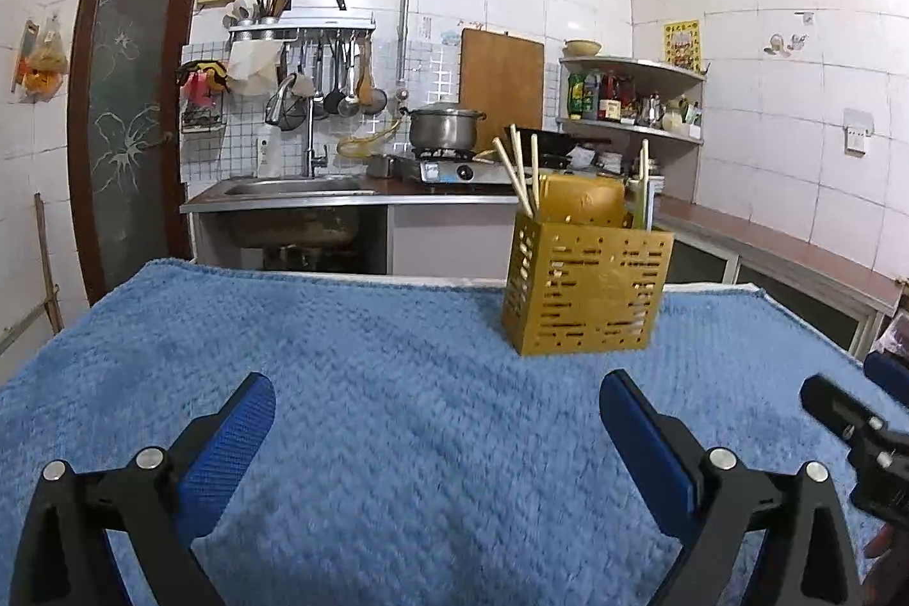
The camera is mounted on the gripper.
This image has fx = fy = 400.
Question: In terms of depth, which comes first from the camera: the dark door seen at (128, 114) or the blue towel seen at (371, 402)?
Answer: the blue towel

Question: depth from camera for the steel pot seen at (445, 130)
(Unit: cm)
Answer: approx. 131.2 cm

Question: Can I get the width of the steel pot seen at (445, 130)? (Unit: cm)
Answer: approx. 23.1 cm

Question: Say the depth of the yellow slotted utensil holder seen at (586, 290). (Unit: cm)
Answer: approx. 35.1 cm

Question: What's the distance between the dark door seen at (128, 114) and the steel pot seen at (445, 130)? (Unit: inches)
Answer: approx. 54.8 in

